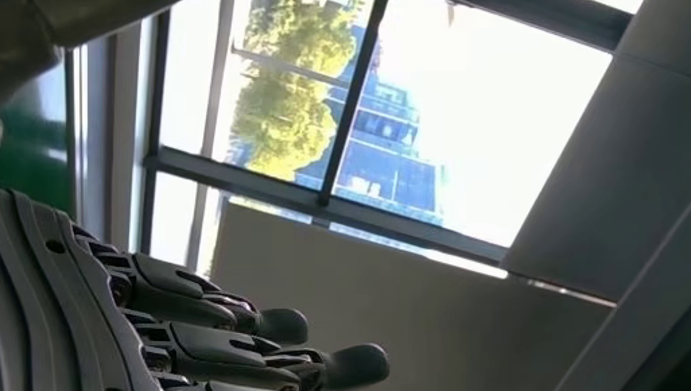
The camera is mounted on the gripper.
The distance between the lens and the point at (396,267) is 3.0m.
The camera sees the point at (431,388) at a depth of 3.4m.
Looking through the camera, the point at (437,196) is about 3.1m away.
